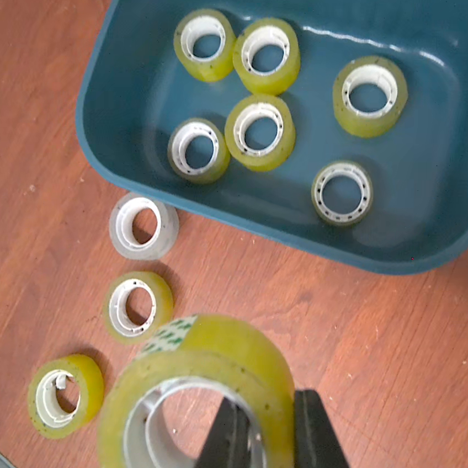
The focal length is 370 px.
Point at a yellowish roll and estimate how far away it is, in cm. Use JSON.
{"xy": [56, 423], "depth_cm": 25.7}
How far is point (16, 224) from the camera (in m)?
0.305
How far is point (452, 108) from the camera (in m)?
0.255
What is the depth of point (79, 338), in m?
0.280
